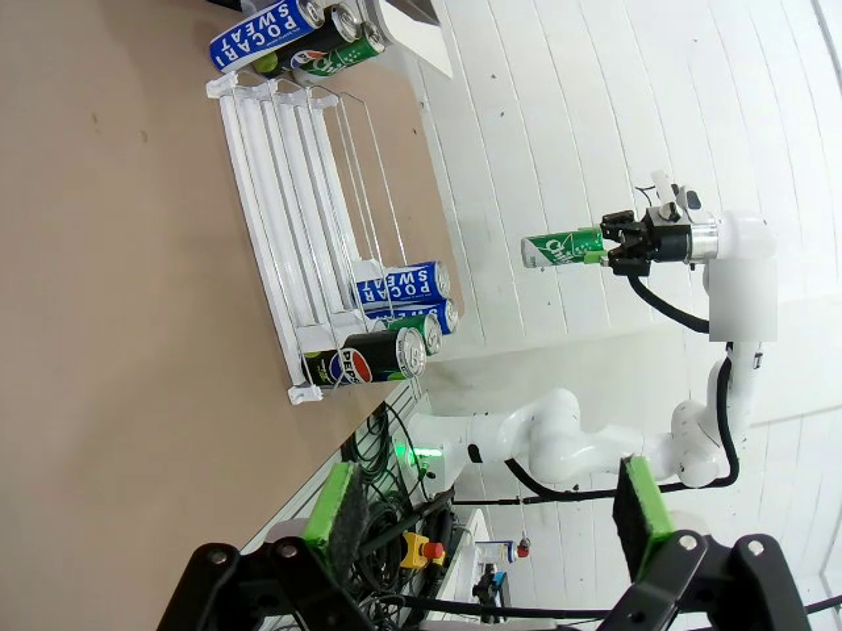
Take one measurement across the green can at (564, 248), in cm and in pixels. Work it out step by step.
True size ≈ 13.0 cm
Endpoints: (521, 254), (602, 244)
Apparent size = √((602 - 521)² + (254 - 244)²) = 82 px
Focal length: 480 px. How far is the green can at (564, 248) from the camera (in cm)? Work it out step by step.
Depth = focal length × true size / apparent size = 480 × 13.0 / 82 = 76.1 cm
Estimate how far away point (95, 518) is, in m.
0.281
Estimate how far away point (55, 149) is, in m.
0.281
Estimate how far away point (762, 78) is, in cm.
142.9
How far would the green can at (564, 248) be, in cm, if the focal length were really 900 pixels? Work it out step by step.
Depth = focal length × true size / apparent size = 900 × 13.0 / 82 = 142.7 cm
